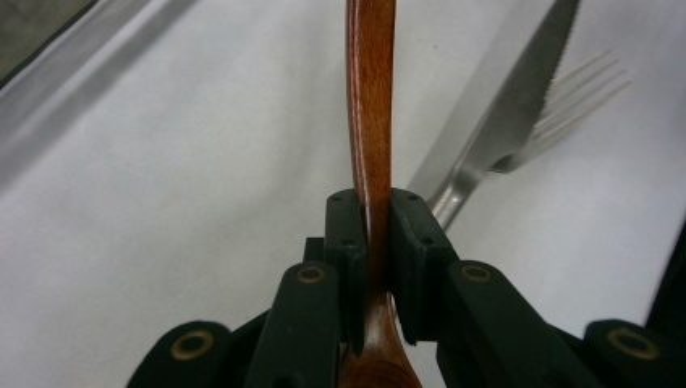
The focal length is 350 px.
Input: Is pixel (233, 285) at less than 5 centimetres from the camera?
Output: No.
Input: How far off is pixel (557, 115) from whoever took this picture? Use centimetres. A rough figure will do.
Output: About 16 centimetres.
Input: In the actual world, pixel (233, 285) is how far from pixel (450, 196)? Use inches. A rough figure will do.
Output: About 3 inches.
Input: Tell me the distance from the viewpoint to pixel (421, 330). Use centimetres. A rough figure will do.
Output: About 7 centimetres.
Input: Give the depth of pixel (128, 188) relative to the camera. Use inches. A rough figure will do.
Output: About 5 inches.
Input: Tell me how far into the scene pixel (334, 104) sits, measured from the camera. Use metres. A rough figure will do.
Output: About 0.14 metres.
